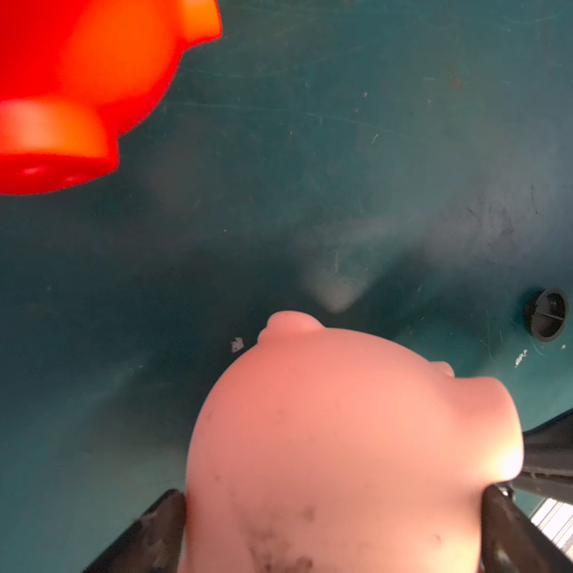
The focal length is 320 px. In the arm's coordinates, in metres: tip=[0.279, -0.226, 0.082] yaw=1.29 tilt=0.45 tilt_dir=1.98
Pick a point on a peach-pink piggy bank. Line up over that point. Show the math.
Peach-pink piggy bank: pixel (348, 454)
Where the gripper would land: (330, 477)
Offset right in the image ≈ 0.001 m
Offset up in the image ≈ 0.014 m
Image right, in the arm's axes = (cos(yaw), sin(yaw)) = (cos(1.29), sin(1.29)) = (0.277, 0.961)
Image up, in the arm's axes = (-sin(yaw), cos(yaw)) = (-0.961, 0.277)
Move = offset right · image right + offset up · image up = 0.001 · (0.277, 0.961) + 0.014 · (-0.961, 0.277) = (-0.013, 0.005) m
Target = tip + move = (0.279, -0.226) + (-0.013, 0.005) = (0.266, -0.221) m
Distance to move = √((-0.013)² + 0.005²) = 0.014 m
Lined up to begin with (within 0.02 m)? 0.014 < 0.02, so yes
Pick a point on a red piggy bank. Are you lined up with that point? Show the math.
Red piggy bank: pixel (14, 86)
Where the gripper would land: (330, 477)
Offset right in the image ≈ -0.060 m
Offset up in the image ≈ 0.091 m
Image right, in the arm's axes = (cos(yaw), sin(yaw)) = (cos(1.29), sin(1.29)) = (0.277, 0.961)
Image up, in the arm's axes = (-sin(yaw), cos(yaw)) = (-0.961, 0.277)
Move = offset right · image right + offset up · image up = -0.060 · (0.277, 0.961) + 0.091 · (-0.961, 0.277) = (-0.104, -0.032) m
Target = tip + move = (0.279, -0.226) + (-0.104, -0.032) = (0.175, -0.258) m
Distance to move = √((-0.104)² + (-0.032)²) = 0.109 m
Lined up (within 0.02 m)? 0.109 ≥ 0.02, so no
